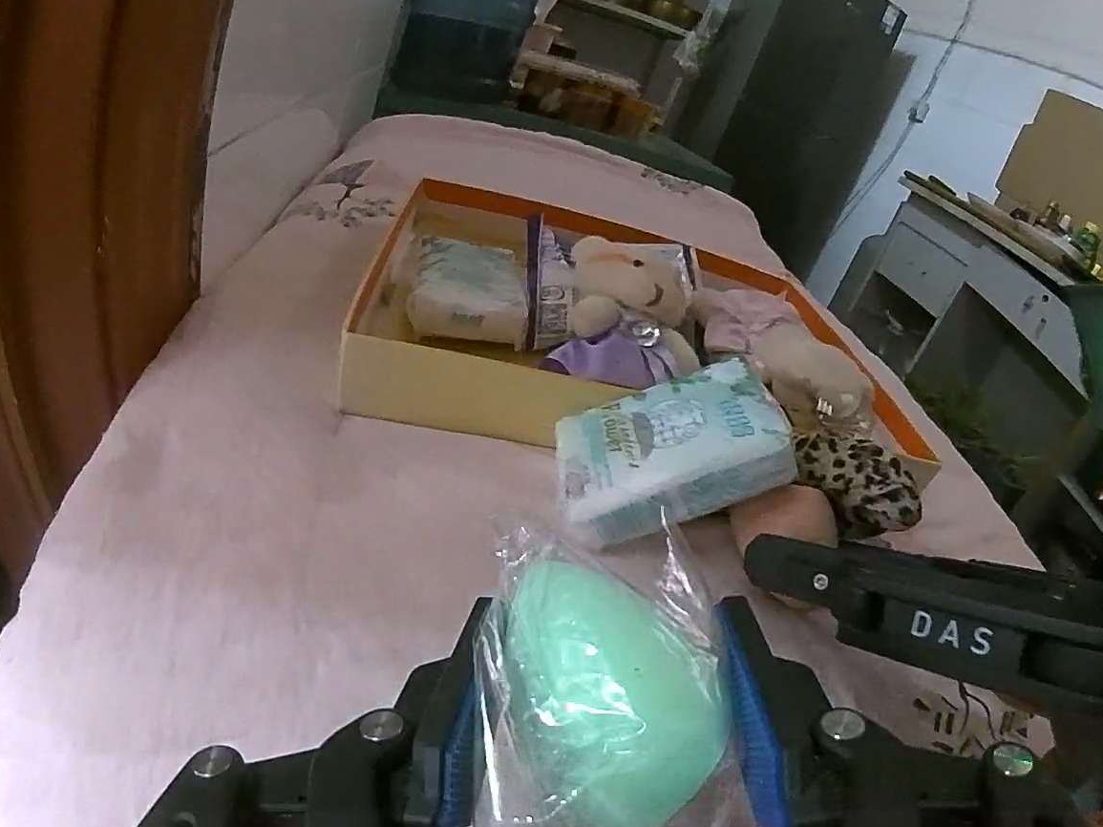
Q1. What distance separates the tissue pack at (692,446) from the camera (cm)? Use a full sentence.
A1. The tissue pack at (692,446) sits 18.3 cm from the camera.

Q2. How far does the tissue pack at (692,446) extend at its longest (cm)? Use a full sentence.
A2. End to end, the tissue pack at (692,446) spans about 7.6 cm.

